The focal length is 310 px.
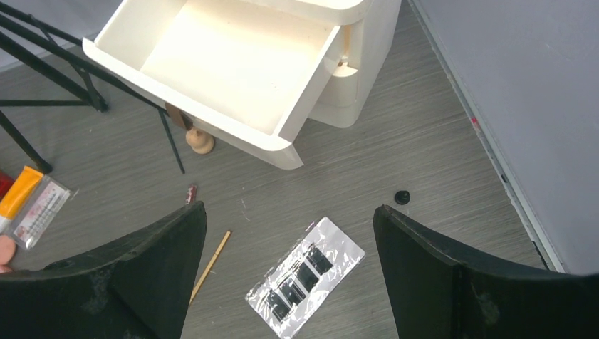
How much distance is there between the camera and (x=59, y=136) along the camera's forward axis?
1.877ft

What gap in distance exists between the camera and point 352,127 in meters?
0.50

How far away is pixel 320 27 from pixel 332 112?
6.05 inches

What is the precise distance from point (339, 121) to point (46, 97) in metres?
0.59

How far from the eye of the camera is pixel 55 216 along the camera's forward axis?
0.52 meters

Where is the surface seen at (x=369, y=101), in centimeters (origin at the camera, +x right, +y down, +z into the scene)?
(11.5, -11.2, 51.1)

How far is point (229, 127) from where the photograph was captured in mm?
282

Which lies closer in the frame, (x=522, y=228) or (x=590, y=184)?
(x=590, y=184)

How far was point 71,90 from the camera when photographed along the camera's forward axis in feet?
1.63

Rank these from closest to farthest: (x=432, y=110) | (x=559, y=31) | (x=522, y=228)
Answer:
(x=559, y=31) → (x=522, y=228) → (x=432, y=110)

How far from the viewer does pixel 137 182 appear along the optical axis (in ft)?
1.72

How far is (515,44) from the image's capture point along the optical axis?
0.41 metres

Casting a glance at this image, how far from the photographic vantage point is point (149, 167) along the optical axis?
1.735 ft

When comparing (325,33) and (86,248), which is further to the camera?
(86,248)

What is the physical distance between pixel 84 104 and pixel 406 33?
22.96 inches

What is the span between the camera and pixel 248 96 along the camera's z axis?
357mm

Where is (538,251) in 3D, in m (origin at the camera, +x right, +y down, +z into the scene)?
(0.329, 0.112, 0.422)

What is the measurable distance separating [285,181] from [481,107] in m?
0.34

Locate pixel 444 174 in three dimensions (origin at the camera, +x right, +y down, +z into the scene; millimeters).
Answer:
(217, 7, 462)

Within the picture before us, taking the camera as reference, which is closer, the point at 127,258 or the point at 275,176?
the point at 127,258

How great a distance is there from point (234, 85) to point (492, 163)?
1.266 feet

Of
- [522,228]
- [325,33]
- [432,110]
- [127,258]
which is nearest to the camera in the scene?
[127,258]

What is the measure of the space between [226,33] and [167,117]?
0.24 meters
